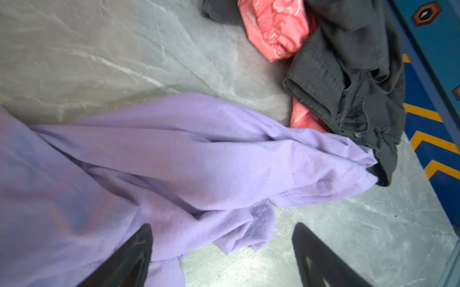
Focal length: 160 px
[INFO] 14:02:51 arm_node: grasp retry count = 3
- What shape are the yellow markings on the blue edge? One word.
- Chevrons
- What is the full left/right, up/down, forward/back move of the jaws toward the cloth at pixel (x=199, y=154) (centimeters)? No need to be exact. Spell it out.
- two centimetres to the left, zero centimetres up, eight centimetres forward
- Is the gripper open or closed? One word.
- Open
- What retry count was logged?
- The logged grasp retry count was 3.
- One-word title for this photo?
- Laundry
